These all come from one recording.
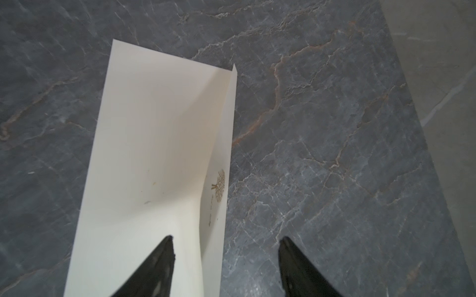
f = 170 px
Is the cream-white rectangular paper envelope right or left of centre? left
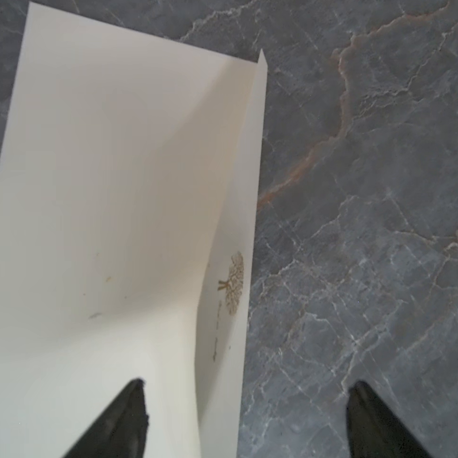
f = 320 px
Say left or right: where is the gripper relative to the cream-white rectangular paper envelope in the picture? right
